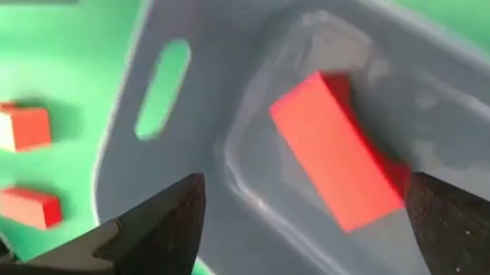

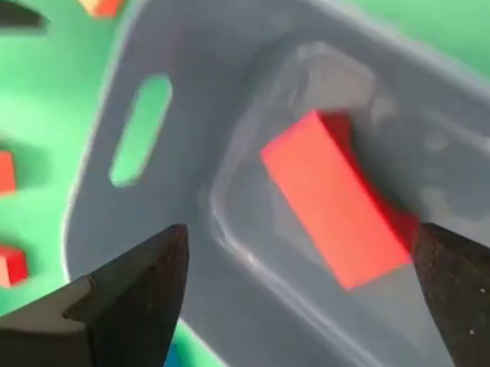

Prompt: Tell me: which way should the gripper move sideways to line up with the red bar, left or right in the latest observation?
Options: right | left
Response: right

